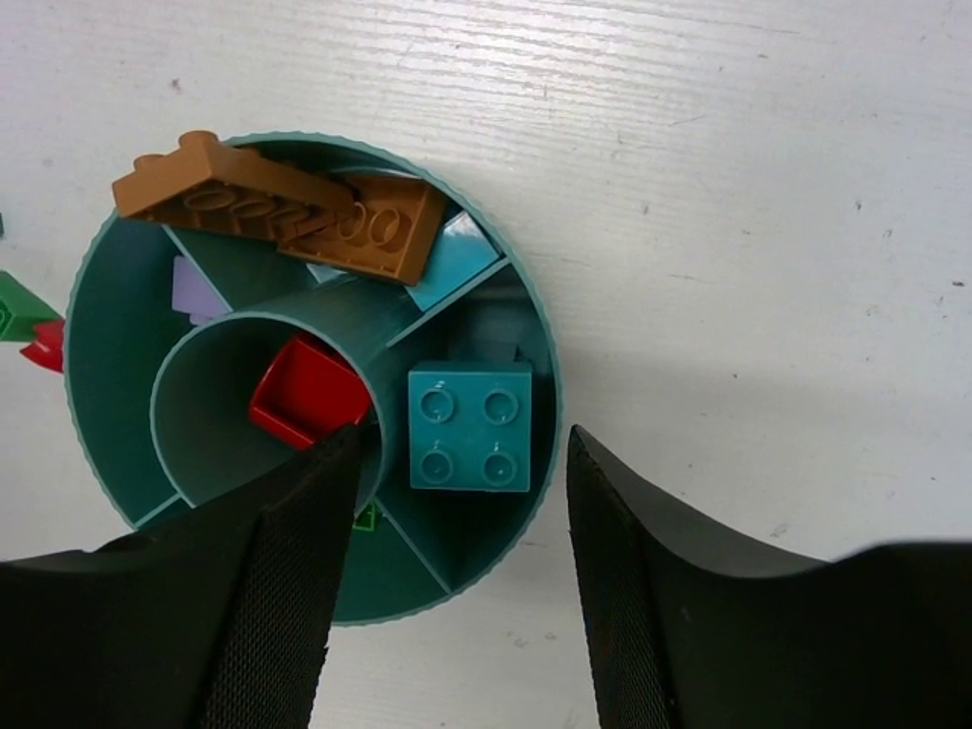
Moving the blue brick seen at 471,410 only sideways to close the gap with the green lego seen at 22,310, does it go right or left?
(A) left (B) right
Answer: A
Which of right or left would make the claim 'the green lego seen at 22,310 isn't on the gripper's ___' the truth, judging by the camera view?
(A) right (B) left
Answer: A
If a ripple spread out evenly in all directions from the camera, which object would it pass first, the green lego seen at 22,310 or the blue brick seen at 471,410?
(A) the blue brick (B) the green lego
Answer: A
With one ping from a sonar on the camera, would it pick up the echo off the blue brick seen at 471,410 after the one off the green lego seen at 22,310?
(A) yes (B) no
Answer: B
